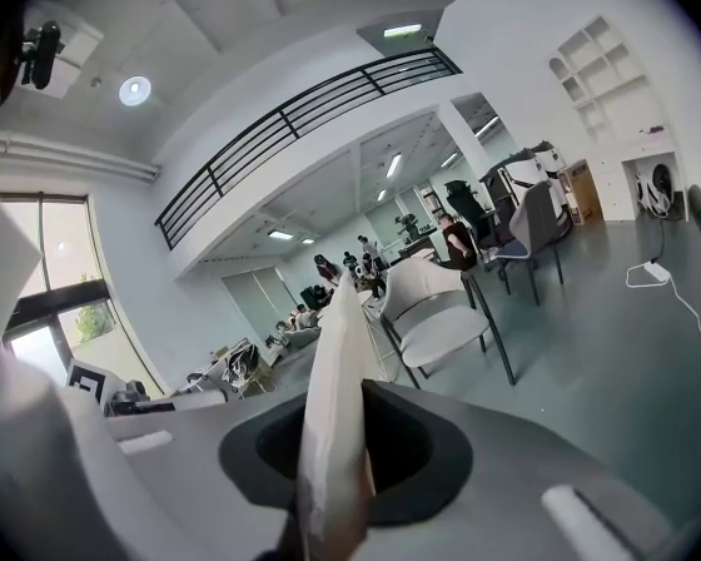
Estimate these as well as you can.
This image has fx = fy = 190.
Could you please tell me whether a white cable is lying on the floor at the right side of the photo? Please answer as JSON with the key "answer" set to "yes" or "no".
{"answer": "yes"}
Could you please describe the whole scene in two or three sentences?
This is a tilted, wide-angle view of a large indoor room with white walls, a greenish-grey floor and a mezzanine with a dark railing. A pale, elongated object rises from a dark opening in the foreground, with several chairs beyond it. People can be seen farther back under the mezzanine, and tall windows let in light on the left.
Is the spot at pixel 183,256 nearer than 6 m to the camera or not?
Yes.
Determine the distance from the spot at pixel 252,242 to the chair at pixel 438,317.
Approx. 4.69 m.
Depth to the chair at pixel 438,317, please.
Approx. 0.99 m.
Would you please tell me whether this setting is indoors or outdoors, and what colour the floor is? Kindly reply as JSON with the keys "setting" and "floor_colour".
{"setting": "indoors", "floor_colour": "greenish-grey"}
